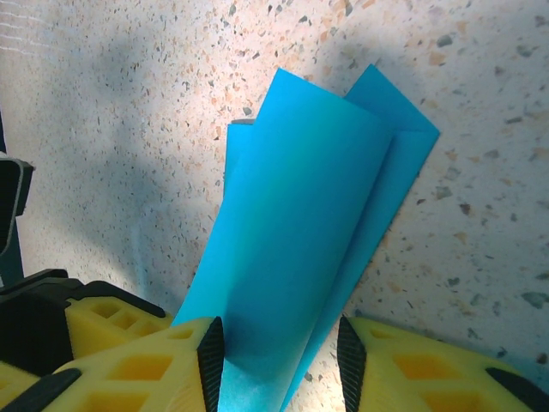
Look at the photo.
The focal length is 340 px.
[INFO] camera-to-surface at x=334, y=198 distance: 8 cm.
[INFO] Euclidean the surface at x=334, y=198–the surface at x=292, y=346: 4 cm.
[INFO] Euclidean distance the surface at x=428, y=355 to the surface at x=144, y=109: 16 cm.
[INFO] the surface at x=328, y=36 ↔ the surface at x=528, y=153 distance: 6 cm.
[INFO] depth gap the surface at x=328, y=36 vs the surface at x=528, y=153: 3 cm.
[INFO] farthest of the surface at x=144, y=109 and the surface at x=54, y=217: The surface at x=54, y=217.
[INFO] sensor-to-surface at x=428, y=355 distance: 7 cm.
